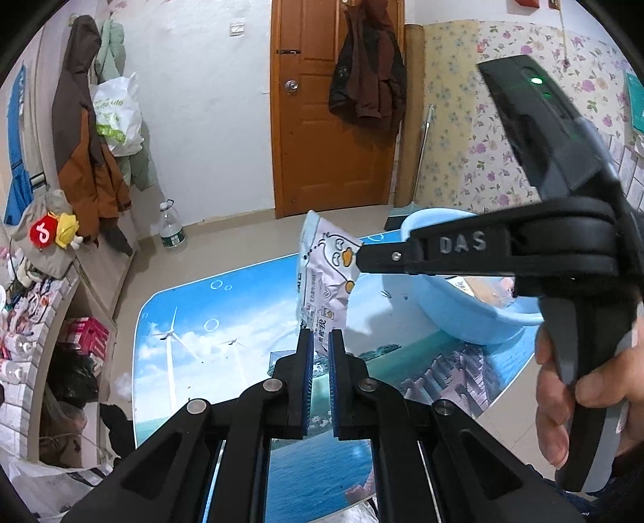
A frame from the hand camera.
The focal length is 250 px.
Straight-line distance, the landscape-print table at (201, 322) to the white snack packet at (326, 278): 22cm.
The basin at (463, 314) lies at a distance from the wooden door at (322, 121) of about 150cm.
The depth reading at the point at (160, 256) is 132cm.
